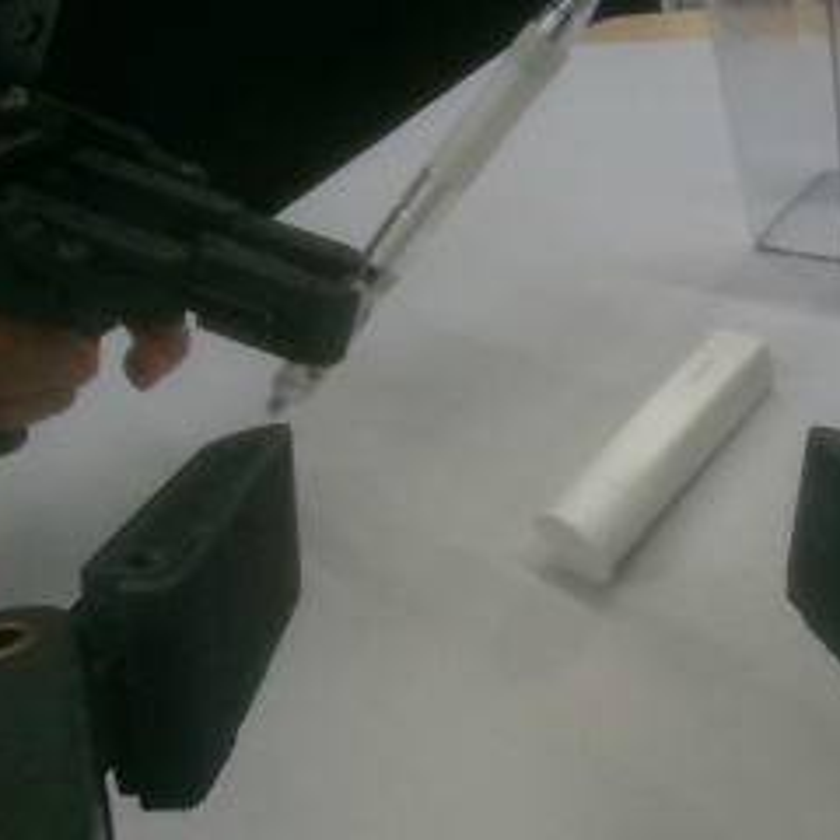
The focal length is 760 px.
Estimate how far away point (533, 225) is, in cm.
38.0
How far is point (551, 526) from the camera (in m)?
0.210
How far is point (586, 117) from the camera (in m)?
0.453
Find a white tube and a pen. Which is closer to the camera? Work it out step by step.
White tube: at (596, 519), depth: about 20.2 cm
Pen: at (533, 57), depth: about 16.1 cm
Comparison: 16.1 < 20.2
Answer: pen
